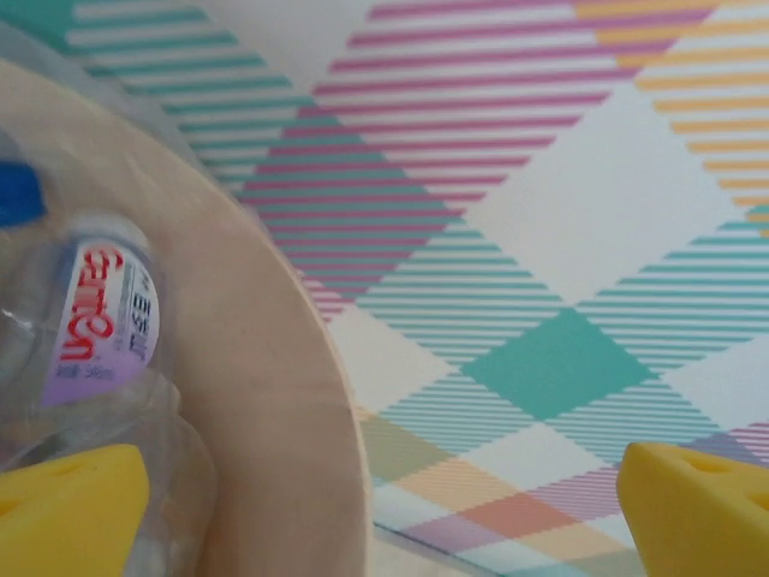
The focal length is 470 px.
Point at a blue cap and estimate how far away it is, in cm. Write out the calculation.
Pixel: (22, 204)
Opposite edges: (22, 162), (22, 222)
Apparent size = 222 − 162 = 60 px
Real size ≈ 2.3 cm
Depth = focal length × real size / apparent size = 470 × 2.3 / 60 = 18.0 cm
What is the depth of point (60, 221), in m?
0.188
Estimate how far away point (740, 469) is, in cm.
7.5
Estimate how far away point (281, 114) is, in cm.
20.0
